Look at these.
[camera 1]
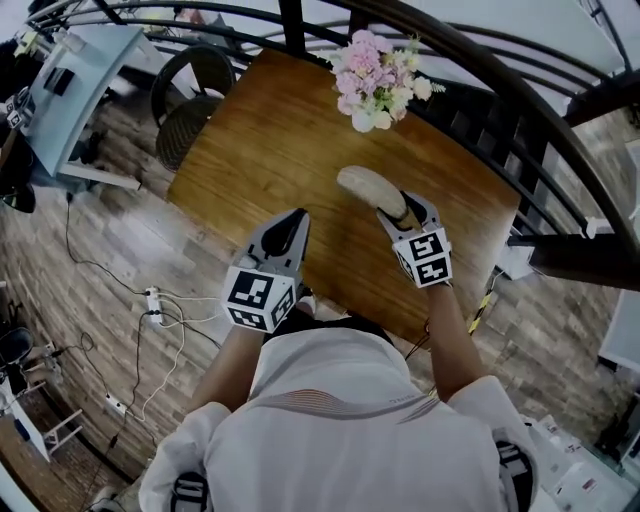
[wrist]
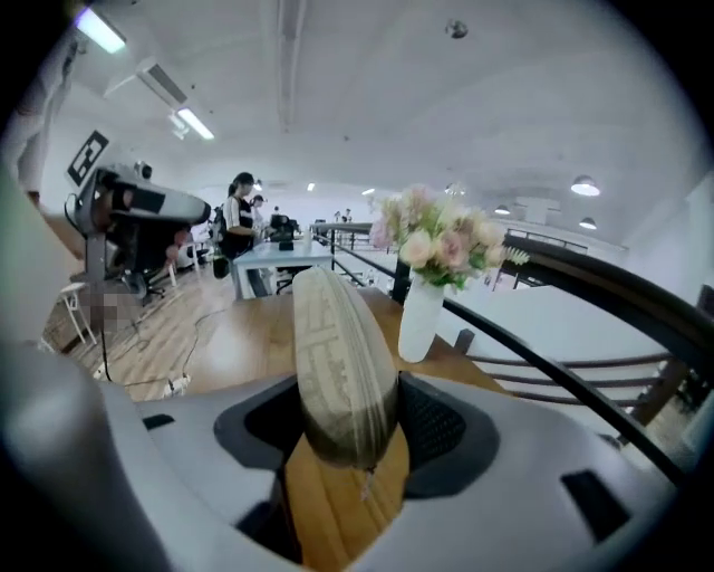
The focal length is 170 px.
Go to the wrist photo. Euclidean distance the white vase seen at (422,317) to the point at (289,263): 1.200 meters.
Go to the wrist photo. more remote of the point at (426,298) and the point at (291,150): The point at (291,150).
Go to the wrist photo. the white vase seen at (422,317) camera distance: 0.299 meters.
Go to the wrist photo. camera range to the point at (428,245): 0.187 meters.
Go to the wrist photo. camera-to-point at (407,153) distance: 3.362 meters.
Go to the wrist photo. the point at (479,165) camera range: 3.156 meters.
